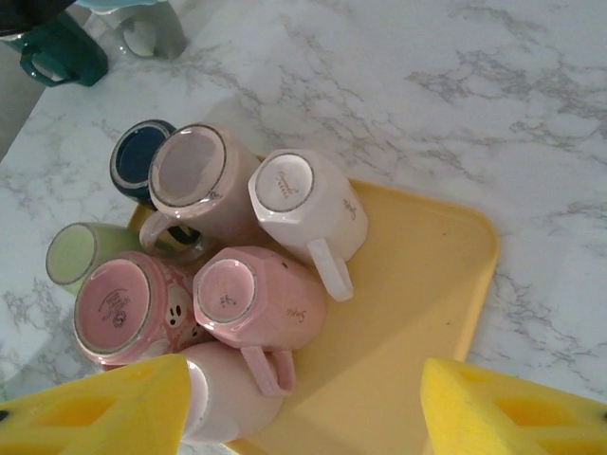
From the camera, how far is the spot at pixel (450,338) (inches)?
about 12.0 inches
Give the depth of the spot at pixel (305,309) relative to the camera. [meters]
about 0.297 meters
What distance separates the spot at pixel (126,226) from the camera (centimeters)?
about 45.4 centimeters
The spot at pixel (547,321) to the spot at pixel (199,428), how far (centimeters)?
about 27.0 centimeters
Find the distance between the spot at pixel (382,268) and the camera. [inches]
about 13.3 inches
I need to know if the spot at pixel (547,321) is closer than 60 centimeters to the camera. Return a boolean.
true
